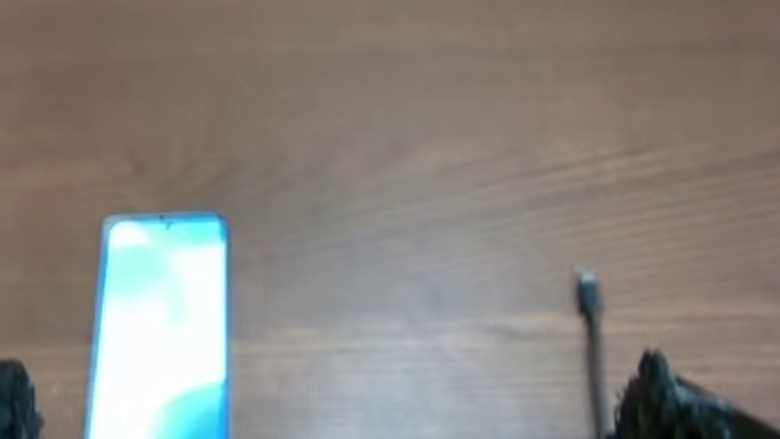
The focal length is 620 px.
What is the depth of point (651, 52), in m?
0.50
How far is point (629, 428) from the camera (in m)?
0.10
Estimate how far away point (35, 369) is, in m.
0.35
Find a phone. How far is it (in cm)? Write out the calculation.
Pixel: (158, 379)
Edge pixels: (93, 358), (228, 358)
Size in pixels = 228 - 93 = 135 px
Actual size ≈ 7.7 cm
Distance from the camera = focal length × actual size / size in pixels = 620 × 7.7 / 135 = 35.4 cm
